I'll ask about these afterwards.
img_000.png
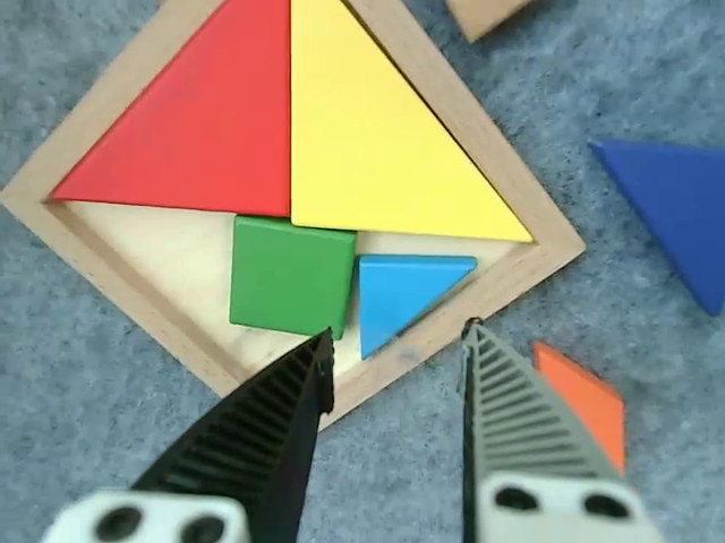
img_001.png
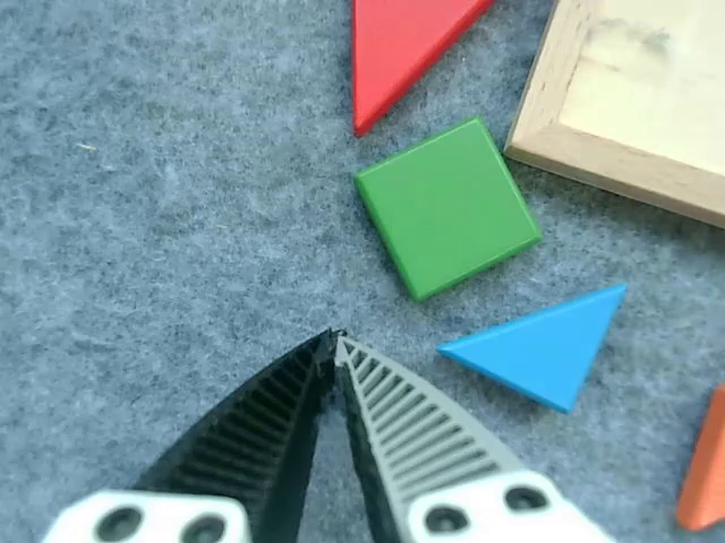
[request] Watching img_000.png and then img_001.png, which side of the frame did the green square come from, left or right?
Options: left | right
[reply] left
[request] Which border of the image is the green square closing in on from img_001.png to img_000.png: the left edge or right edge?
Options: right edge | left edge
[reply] left edge
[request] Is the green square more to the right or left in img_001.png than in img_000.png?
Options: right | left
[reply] right
